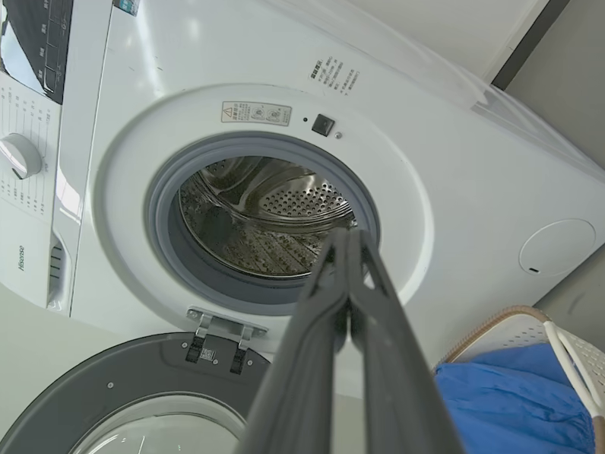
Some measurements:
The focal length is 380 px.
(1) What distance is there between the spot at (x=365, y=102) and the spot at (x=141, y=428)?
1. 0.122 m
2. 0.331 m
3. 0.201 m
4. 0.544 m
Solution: 4.
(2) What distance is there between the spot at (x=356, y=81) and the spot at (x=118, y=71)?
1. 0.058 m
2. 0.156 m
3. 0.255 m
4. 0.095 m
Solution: 3.
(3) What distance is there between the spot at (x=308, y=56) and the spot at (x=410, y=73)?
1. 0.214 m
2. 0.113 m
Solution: 2.
